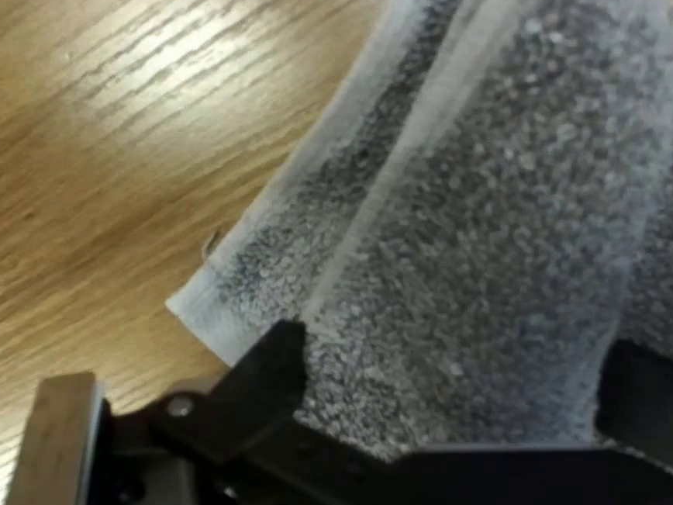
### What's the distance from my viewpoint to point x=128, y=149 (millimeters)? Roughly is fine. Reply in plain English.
About 158 millimeters.

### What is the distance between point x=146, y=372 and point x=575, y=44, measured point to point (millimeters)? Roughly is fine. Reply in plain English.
150 millimeters

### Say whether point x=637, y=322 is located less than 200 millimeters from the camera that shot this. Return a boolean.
true

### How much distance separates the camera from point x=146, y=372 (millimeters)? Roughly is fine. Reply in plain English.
The camera is 176 millimeters from point x=146, y=372.

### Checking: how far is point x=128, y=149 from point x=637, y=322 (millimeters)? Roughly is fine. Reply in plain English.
About 147 millimeters, straight-line.

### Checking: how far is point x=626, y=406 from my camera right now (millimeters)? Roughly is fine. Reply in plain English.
Looks like 136 millimeters.

